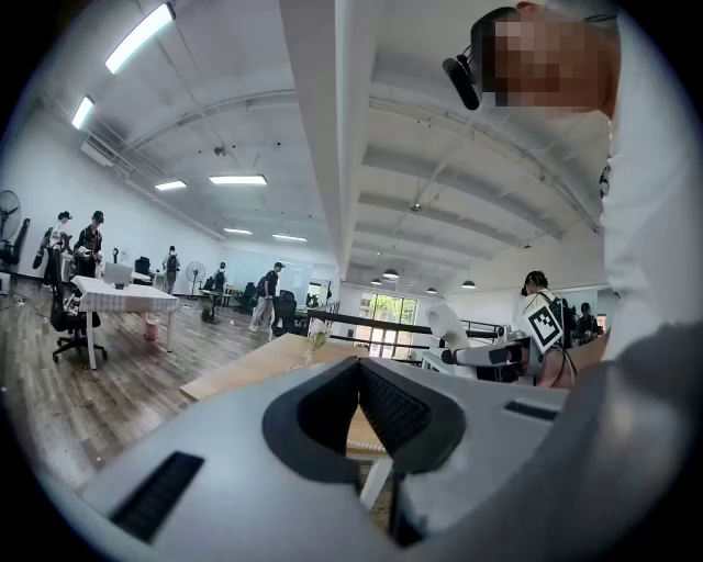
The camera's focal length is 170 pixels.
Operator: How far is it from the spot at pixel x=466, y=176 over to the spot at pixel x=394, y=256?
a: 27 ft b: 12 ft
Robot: b
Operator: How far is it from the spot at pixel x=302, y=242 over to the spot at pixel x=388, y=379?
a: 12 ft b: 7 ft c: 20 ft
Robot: c
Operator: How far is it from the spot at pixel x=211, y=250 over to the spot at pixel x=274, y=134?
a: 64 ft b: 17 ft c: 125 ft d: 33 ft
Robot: b
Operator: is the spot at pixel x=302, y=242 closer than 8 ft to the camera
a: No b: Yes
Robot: a
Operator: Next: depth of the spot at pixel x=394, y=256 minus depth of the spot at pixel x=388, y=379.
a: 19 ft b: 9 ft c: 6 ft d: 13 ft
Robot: a
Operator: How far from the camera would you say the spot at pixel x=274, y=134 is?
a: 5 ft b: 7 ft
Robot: b
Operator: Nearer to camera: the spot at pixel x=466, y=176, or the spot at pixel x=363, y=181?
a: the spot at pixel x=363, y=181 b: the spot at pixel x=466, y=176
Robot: b
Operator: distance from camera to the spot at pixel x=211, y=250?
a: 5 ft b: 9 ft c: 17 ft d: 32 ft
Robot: c
